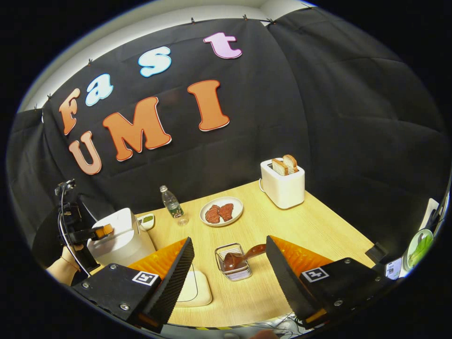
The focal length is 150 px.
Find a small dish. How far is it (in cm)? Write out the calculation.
Position in the image: (219, 201)
Edge pixels: (200, 219), (242, 205)
Apparent span = √((242 − 200)² + (219 − 205)²) = 44 px
True span ≈ 20.5 cm
Depth = focal length × true span / apparent span = 150 × 20.5 / 44 = 69.9 cm
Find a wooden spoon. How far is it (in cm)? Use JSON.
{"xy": [234, 259], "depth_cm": 31.7}
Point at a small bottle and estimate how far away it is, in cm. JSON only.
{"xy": [169, 200], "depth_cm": 60.7}
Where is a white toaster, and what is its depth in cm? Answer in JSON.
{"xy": [282, 187], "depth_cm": 52.6}
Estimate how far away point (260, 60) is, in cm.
62.3
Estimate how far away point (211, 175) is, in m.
0.86
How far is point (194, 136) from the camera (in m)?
0.76
